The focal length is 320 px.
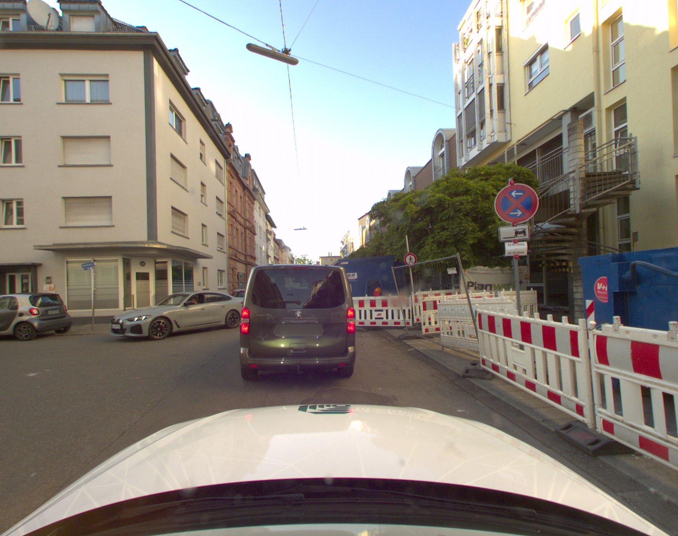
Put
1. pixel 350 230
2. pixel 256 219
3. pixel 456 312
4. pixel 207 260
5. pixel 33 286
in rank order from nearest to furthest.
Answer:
1. pixel 456 312
2. pixel 33 286
3. pixel 207 260
4. pixel 256 219
5. pixel 350 230

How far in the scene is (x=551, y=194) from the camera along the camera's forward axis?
35.8ft

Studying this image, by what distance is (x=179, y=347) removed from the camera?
7.90 m

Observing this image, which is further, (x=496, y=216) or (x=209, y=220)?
(x=209, y=220)

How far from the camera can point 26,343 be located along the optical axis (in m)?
9.29

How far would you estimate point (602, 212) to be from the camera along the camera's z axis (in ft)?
37.2

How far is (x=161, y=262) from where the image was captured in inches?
756

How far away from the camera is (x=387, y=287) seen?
12603mm

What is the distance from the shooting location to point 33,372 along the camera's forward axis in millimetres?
5897

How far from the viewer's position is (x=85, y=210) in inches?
550

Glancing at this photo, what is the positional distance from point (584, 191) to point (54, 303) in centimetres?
1721

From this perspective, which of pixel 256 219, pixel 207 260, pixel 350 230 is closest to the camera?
pixel 207 260

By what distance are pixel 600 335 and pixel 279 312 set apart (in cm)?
370

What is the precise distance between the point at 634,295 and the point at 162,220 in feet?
53.9

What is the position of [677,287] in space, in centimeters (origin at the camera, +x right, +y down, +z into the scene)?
(330, 20, 336)

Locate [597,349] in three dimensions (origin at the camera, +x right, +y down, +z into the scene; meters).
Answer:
(2.27, 0.71, 2.97)

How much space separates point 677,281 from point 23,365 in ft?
34.9

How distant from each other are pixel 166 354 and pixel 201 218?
15.1m

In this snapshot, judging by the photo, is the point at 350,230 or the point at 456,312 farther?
the point at 350,230

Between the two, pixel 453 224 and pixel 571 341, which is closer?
pixel 571 341

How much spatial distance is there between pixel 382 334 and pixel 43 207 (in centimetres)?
1555

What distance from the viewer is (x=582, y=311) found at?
190 inches

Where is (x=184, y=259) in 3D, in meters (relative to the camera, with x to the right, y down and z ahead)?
(-8.59, -0.48, 17.31)
